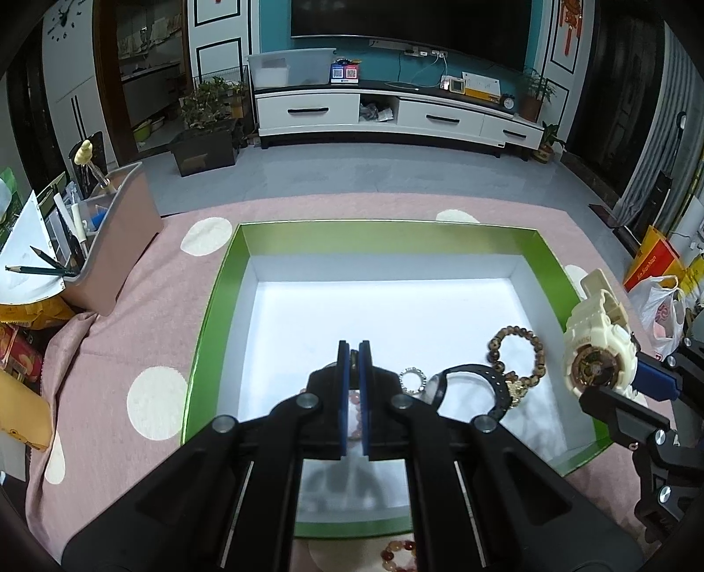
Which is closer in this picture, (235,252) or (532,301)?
(235,252)

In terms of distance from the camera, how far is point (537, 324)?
0.22 m

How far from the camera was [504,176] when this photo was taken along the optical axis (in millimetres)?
1489

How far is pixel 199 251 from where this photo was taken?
283mm

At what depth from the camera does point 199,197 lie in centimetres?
116.3

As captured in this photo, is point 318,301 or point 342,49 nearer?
point 318,301

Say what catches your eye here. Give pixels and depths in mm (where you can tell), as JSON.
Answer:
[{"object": "pink bead bracelet", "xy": [354, 412]}, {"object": "pink bin", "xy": [119, 229]}, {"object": "brown bead bracelet", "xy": [516, 352]}, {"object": "plastic bag", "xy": [661, 313]}, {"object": "green box", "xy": [211, 317], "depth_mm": 150}, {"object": "black watch", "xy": [472, 387], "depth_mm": 192}]

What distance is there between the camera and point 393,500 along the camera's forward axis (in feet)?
0.45

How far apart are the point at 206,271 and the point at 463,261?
26.7 cm

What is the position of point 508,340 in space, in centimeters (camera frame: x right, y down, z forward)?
(14.7, 5.8, 22.0)

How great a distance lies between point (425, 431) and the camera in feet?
0.22

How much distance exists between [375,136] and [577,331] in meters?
1.74

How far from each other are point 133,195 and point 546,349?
1.589ft

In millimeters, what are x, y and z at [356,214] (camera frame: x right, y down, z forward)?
(6, -79, 326)

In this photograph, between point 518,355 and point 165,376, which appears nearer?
point 165,376

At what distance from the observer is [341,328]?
22.7 cm

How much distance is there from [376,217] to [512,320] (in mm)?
197

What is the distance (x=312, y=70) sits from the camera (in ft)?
3.89
